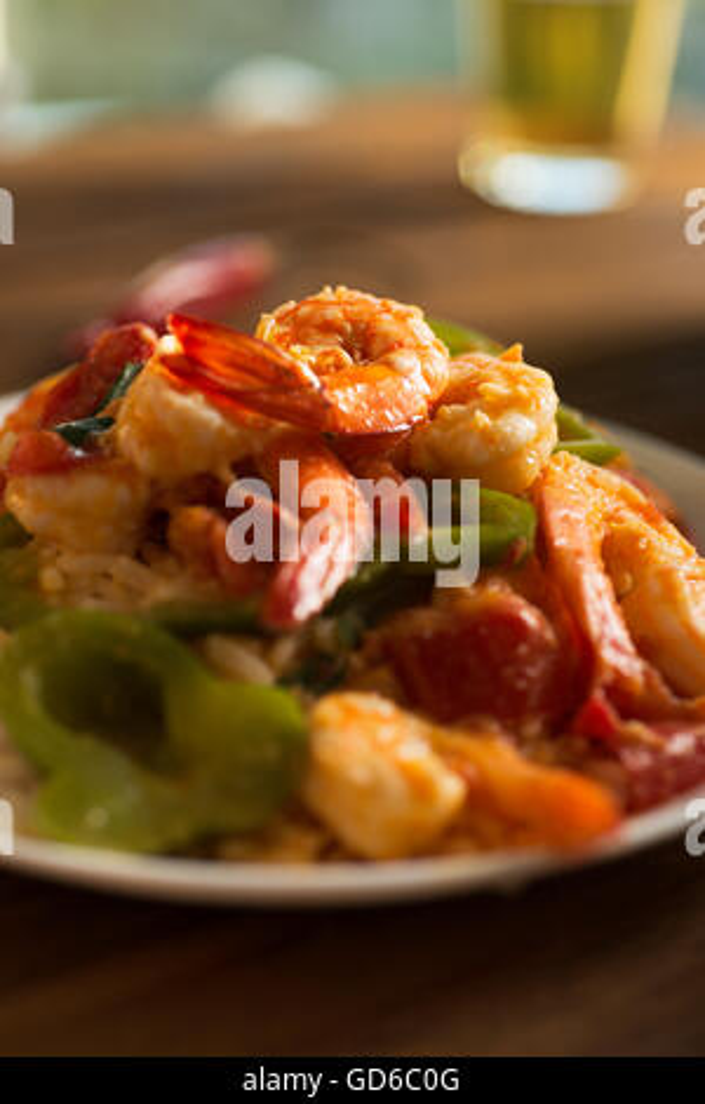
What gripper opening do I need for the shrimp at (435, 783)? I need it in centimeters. About 2.3cm
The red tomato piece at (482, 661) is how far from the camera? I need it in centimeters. About 43.4cm
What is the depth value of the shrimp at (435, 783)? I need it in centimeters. About 39.6cm
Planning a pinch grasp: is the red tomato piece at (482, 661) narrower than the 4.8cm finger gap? Yes
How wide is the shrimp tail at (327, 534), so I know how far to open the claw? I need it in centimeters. About 1.5cm
